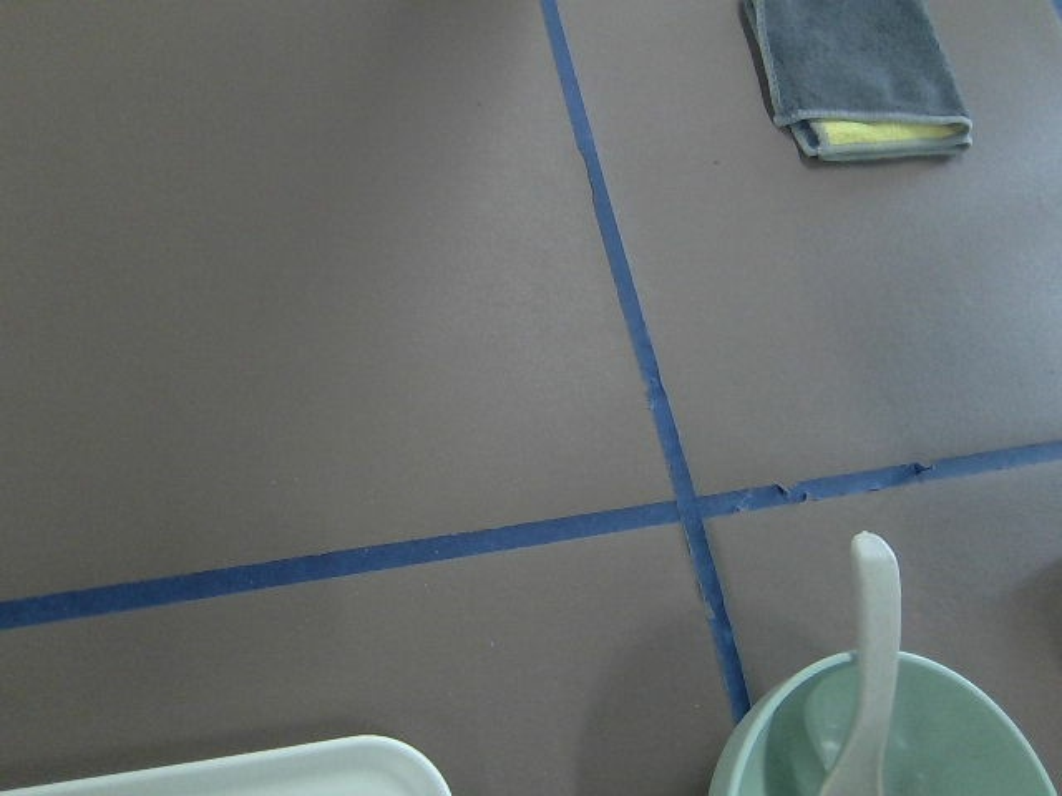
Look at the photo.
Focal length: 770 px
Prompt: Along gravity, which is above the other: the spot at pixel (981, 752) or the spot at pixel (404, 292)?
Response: spot at pixel (981, 752)

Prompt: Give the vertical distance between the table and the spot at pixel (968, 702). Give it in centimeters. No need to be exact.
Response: 5

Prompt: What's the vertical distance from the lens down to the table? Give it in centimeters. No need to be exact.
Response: 31

